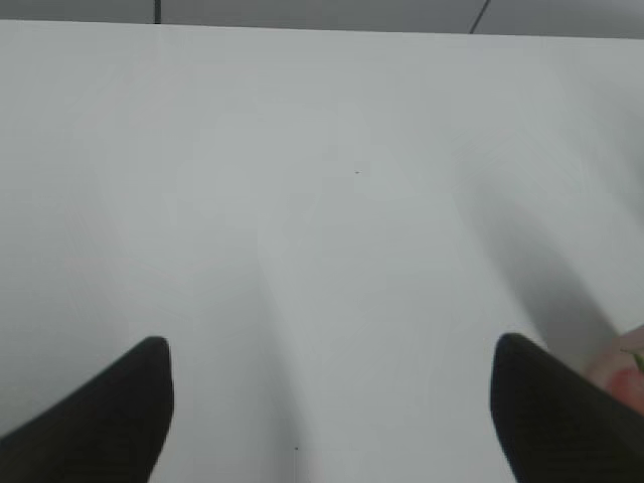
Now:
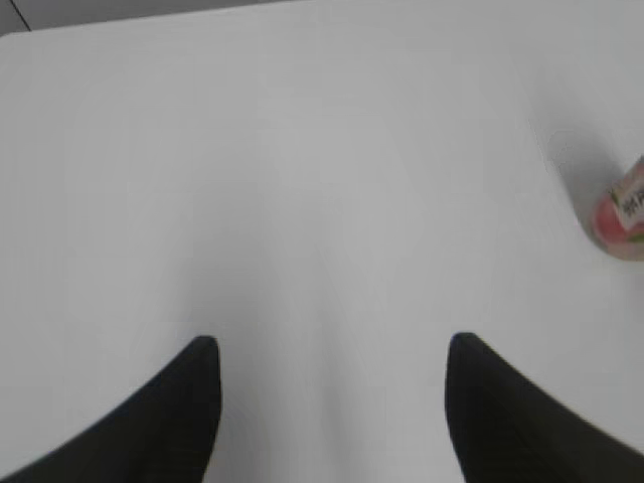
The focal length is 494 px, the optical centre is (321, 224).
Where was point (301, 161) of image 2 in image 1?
[85, 270]
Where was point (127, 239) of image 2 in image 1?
out of view
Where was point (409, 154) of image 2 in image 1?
[280, 250]
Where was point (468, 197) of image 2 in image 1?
[379, 322]
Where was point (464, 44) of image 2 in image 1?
[337, 87]
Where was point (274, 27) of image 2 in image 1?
[41, 32]
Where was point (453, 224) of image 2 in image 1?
[364, 375]
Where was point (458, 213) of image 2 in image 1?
[369, 353]
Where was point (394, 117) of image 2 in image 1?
[252, 187]
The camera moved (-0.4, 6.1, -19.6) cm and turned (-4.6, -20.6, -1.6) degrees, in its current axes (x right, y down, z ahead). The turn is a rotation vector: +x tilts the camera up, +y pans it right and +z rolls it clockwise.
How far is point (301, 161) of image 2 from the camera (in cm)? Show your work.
Same point in image 1: (85, 270)
Lens distortion: small
Corrected for the turn = (85, 270) rotated by (4.6, 20.6, 1.6) degrees = (278, 224)
Shift in y = 224 - 161 = 63 px
Pixels from centre = 224 - 224 = 0 px
Depth = (focal length * move down - pixels from centre * move ahead) / shift = (494 * 6.1 - 0 * (-19.6)) / 63 = (3013.4 - 0) / 63 = 3013.4 / 63 = 47.8 cm
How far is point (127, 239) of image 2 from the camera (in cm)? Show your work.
Same point in image 1: out of view, so can't triangulate
Depth ≈ 44.4 cm
